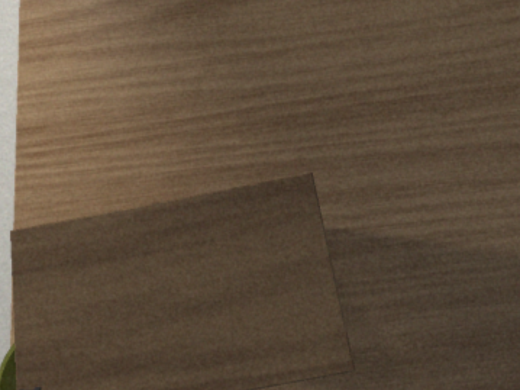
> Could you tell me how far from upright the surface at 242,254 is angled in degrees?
~90°
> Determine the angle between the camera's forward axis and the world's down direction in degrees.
~11°
